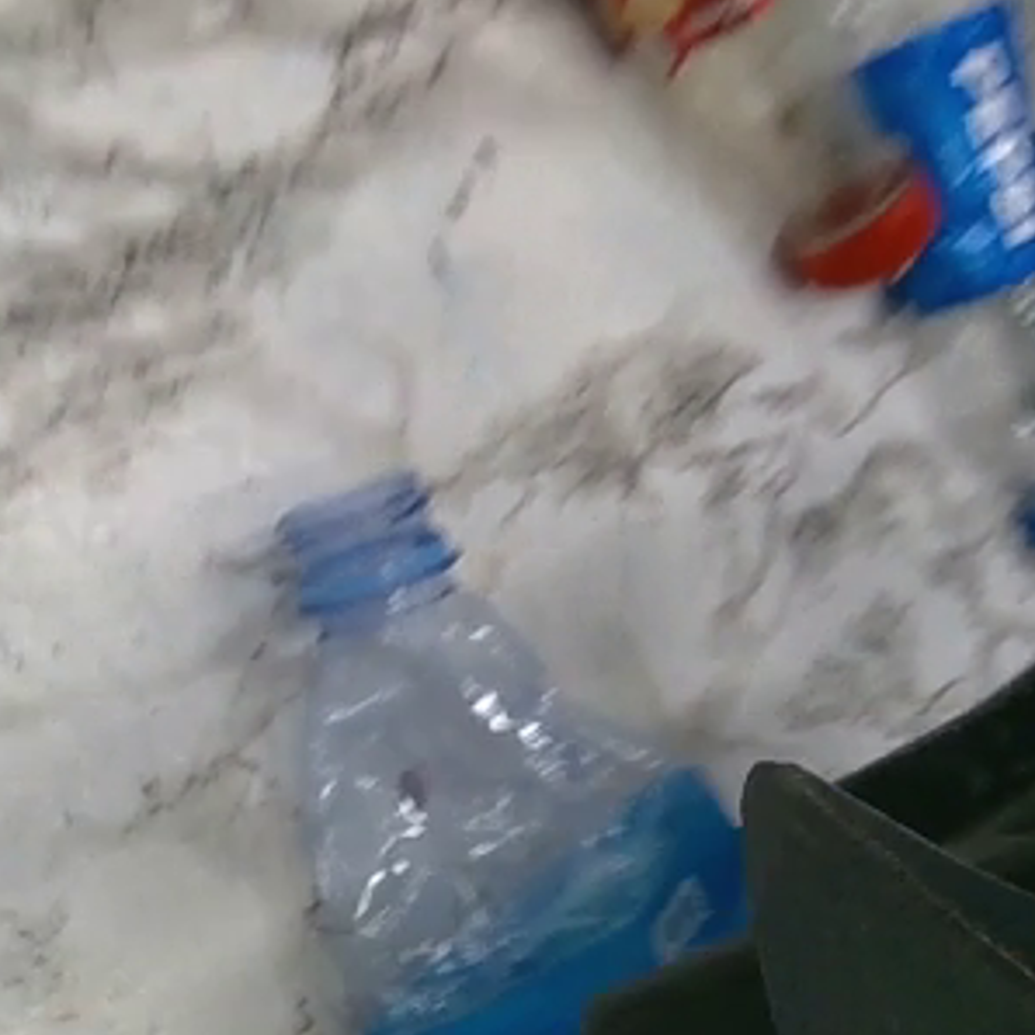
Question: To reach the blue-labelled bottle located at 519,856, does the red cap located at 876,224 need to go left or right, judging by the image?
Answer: left

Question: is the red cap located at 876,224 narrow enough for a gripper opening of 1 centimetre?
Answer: No

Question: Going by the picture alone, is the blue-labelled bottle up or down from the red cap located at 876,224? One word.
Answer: down

